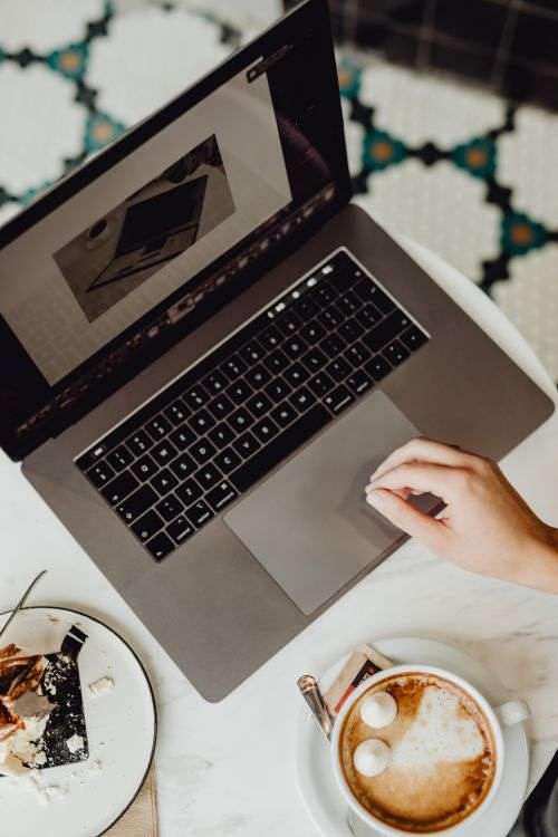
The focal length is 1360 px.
Q1. Looking at this picture, how long is the laptop trackpad @ <325, 507>? No need to be exact. Use a full sentence.
A1. The longest visible dimension of the laptop trackpad @ <325, 507> is 16 centimeters.

Q2. Estimate how far from the lens the laptop trackpad @ <325, 507> is. No need to be exact. Use a full sentence.
A2. The laptop trackpad @ <325, 507> has a depth from the camera of 104 centimeters.

Q3. What is the longest dimension of the laptop keyboard @ <250, 404>? No need to be exact. Use a full sentence.
A3. Tip to tip, the laptop keyboard @ <250, 404> measures about 27 centimeters.

Q4. wondering how long the laptop key @ <280, 448> is
No need to be exact. Use a full sentence.
A4. In real life, the laptop key @ <280, 448> is about 9 centimeters long.

